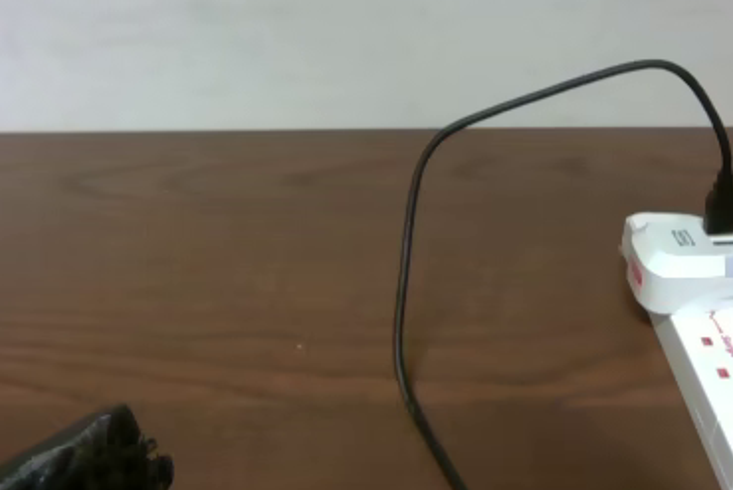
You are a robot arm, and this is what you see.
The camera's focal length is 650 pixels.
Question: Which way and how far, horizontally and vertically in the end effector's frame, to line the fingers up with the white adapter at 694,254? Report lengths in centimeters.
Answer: The in-plane displacement from the gripper axis to the white adapter at 694,254 amounts to 12.3cm right and 8.0cm down.

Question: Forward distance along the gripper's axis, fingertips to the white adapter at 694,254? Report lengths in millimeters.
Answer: Only counting the approach direction, the white adapter at 694,254 is forward of the fingertip plane by 225mm.

